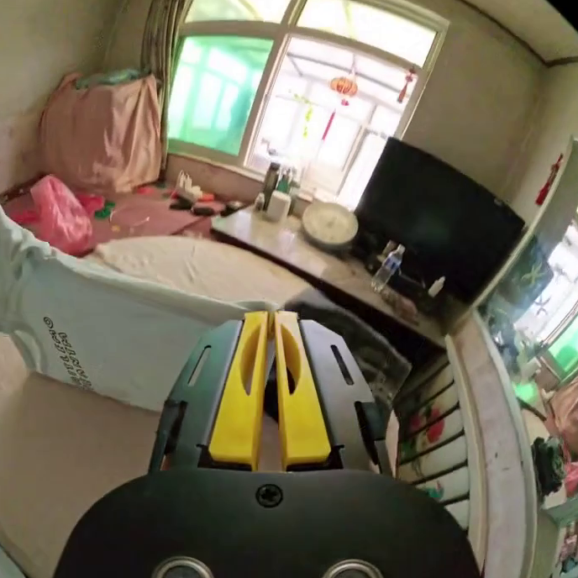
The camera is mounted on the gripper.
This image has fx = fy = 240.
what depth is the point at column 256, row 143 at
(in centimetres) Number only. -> 149.3
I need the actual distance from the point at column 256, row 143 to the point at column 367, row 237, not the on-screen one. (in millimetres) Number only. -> 992
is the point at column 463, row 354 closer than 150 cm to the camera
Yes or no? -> Yes
